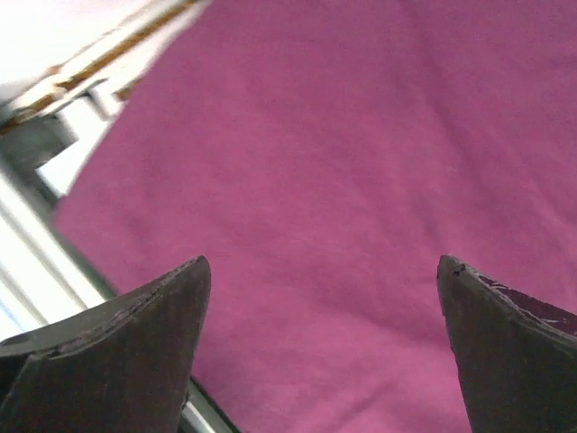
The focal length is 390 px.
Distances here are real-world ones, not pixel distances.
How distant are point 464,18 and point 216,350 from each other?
0.31 metres

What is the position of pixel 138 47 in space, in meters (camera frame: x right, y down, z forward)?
(-0.121, -0.138, 0.328)

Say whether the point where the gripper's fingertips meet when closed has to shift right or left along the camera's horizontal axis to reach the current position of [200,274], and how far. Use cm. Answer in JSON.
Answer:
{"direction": "left", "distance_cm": 4.5}

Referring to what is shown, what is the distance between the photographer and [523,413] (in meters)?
0.08

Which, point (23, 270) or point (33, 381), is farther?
point (23, 270)

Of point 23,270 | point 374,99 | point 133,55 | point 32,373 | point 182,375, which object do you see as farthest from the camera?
point 133,55

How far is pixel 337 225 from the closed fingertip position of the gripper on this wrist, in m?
0.14

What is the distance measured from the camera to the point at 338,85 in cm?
27.9

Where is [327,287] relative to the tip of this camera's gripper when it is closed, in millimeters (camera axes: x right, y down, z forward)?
(17, 36, 149)

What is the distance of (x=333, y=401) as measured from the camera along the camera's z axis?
30.9 cm

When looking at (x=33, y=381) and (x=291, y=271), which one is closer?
(x=33, y=381)

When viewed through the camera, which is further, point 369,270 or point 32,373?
point 369,270

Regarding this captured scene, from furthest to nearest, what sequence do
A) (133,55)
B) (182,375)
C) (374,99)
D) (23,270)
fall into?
(133,55)
(23,270)
(374,99)
(182,375)

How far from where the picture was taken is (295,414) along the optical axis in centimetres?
31.0

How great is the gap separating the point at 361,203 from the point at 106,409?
0.759 feet

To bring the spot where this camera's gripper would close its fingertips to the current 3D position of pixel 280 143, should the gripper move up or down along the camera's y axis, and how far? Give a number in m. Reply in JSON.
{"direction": "up", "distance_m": 0.071}

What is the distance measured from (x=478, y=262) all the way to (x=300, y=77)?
197 millimetres

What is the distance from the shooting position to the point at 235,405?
1.017 ft

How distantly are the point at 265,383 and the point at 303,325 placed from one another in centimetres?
5.6

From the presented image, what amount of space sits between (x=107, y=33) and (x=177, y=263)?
0.20m

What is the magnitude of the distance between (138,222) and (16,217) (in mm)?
87

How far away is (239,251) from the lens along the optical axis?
0.969 ft

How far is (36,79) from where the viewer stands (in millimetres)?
328

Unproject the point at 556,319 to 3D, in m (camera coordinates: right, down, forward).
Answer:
(0.058, 0.023, 0.078)

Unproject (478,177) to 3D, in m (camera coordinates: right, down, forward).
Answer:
(0.147, -0.030, 0.286)

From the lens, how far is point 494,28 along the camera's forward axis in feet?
0.90

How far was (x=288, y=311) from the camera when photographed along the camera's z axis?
0.30 meters
